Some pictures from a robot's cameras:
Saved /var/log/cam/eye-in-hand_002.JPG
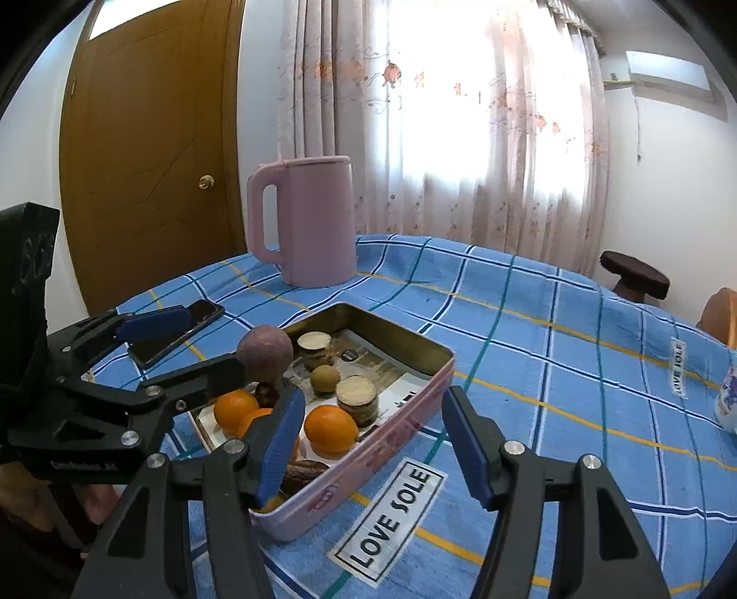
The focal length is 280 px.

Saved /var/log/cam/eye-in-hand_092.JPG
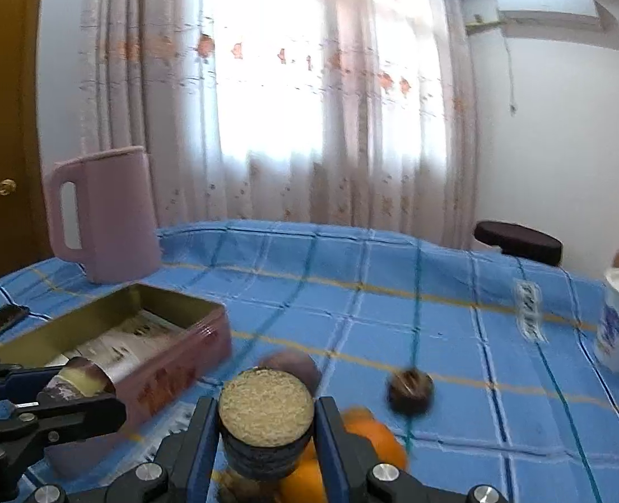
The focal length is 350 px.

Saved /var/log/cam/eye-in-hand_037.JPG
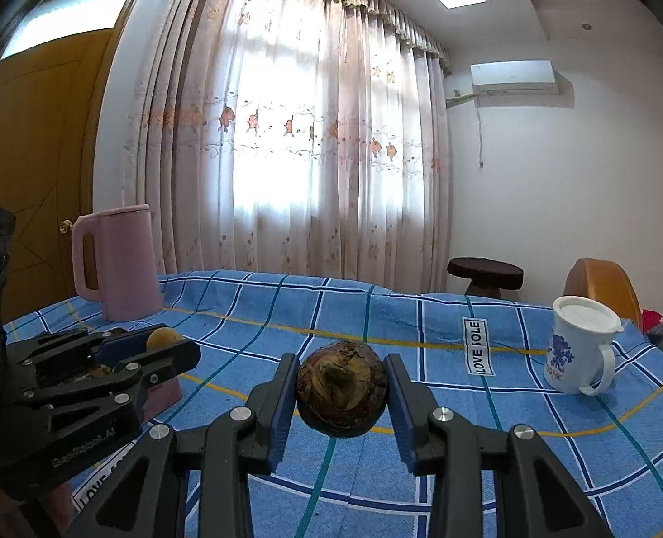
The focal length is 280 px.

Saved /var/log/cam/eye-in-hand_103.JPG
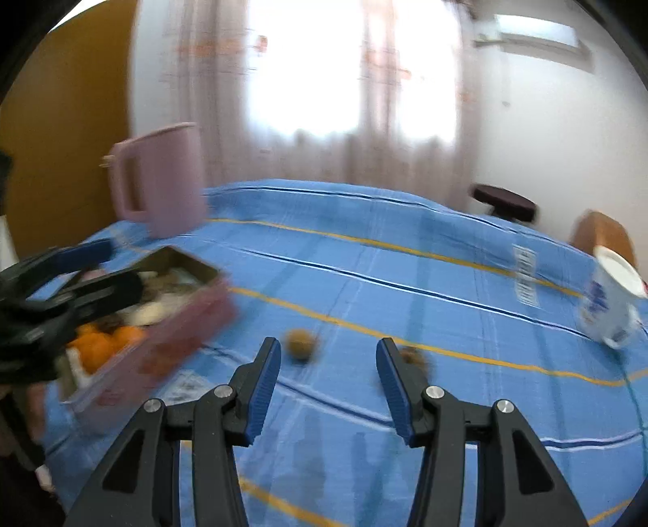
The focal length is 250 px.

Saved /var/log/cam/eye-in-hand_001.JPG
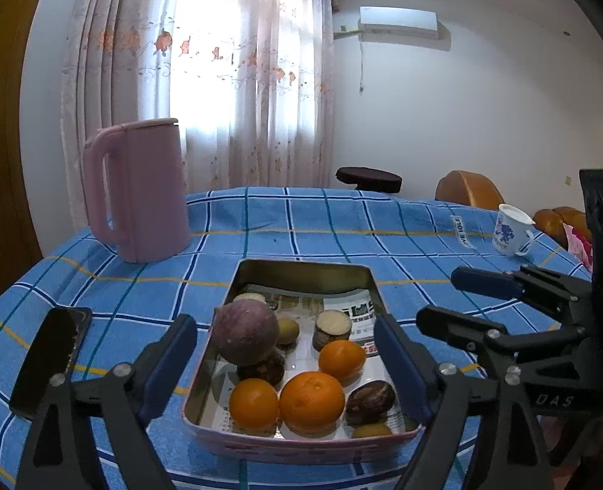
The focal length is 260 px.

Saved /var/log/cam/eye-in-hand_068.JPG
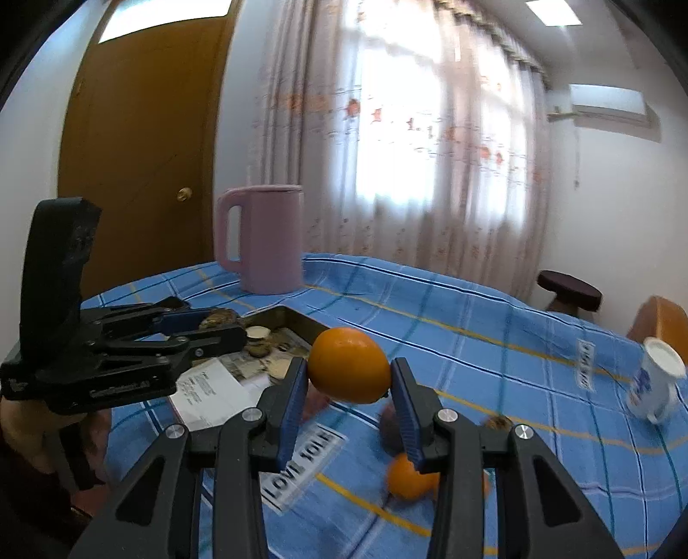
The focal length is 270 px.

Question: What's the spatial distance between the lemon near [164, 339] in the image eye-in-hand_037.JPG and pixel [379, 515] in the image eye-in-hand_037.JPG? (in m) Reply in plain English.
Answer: Around 0.177 m, point to point.

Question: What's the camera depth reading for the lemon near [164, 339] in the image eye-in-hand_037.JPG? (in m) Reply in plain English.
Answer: The depth is 0.141 m.

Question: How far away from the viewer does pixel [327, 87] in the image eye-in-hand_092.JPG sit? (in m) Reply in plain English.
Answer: Estimated at 1.432 m.

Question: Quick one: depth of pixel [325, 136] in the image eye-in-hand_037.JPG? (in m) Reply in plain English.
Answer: Close to 1.401 m.

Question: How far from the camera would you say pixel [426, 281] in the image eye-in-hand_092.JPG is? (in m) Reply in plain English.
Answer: About 0.433 m from the camera.

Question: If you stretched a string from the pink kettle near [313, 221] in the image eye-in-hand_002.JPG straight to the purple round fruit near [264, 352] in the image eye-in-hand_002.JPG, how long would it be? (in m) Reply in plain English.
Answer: It's about 0.277 m.

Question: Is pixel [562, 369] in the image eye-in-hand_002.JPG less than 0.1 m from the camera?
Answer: no

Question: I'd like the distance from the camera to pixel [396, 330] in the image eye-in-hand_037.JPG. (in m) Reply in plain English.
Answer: Estimated at 0.368 m.

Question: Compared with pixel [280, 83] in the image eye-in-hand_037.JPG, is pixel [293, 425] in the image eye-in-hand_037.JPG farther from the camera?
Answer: no

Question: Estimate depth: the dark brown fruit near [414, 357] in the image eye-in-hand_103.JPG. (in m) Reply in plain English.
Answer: Its depth is about 0.168 m.

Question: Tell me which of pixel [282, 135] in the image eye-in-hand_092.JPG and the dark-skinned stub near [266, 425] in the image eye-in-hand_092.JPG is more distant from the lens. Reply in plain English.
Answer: I think pixel [282, 135] in the image eye-in-hand_092.JPG.

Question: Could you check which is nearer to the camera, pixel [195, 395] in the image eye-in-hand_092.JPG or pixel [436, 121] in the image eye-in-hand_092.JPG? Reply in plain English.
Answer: Pixel [195, 395] in the image eye-in-hand_092.JPG is nearer.

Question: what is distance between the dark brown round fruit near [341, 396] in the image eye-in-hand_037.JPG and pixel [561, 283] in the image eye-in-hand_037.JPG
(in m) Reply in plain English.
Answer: ~2.491 m

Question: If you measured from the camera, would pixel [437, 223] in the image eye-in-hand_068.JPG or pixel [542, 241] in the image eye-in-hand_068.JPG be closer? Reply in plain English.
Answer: I'd say pixel [437, 223] in the image eye-in-hand_068.JPG.

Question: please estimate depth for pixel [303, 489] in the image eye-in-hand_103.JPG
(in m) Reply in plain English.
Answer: It's 0.108 m away.

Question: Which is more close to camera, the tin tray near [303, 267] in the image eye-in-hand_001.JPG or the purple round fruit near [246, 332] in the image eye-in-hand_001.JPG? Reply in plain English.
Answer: the purple round fruit

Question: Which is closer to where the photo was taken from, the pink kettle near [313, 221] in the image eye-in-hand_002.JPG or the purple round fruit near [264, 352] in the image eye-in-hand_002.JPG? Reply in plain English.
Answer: The purple round fruit is closer to the camera.

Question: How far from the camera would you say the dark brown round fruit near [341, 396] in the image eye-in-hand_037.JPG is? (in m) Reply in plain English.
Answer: Depth: 0.096 m.

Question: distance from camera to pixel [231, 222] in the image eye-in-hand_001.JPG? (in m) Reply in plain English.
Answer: Somewhere near 0.460 m.

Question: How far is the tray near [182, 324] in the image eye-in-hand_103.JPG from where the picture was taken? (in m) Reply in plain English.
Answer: About 0.178 m from the camera.

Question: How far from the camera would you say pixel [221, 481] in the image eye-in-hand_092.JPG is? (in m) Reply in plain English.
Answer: Depth: 0.145 m.

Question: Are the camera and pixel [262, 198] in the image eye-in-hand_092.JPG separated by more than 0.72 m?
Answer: yes

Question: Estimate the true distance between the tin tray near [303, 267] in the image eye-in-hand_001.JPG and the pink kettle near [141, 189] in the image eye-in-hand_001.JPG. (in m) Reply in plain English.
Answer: About 0.250 m.

